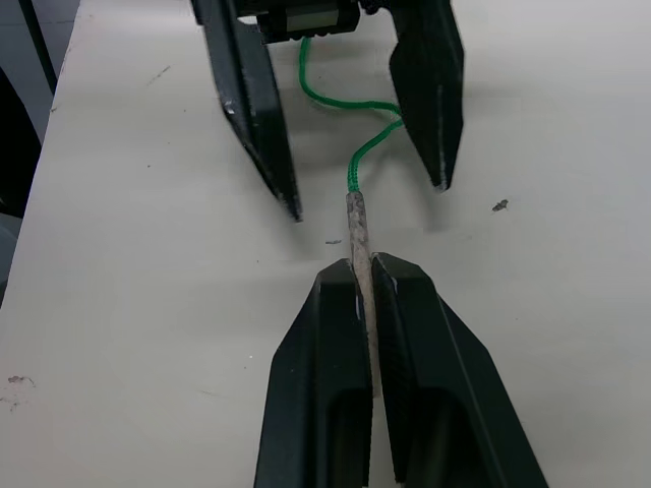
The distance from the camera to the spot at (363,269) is 10.9 cm.
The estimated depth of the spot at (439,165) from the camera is 11.2 cm.
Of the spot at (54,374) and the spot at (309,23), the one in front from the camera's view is the spot at (54,374).
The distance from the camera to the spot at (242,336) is 10.8 cm.
